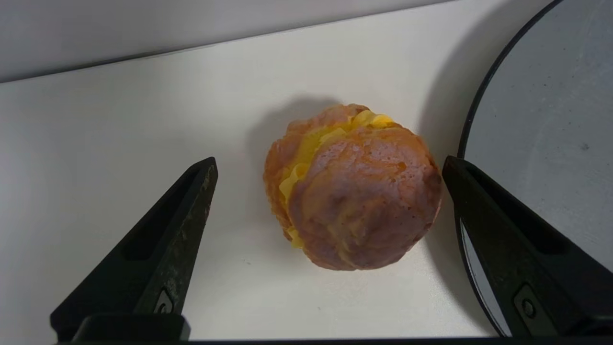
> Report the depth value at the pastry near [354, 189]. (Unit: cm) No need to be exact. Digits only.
11
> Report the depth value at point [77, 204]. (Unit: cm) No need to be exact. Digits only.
18
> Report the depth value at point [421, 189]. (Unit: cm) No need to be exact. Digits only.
11
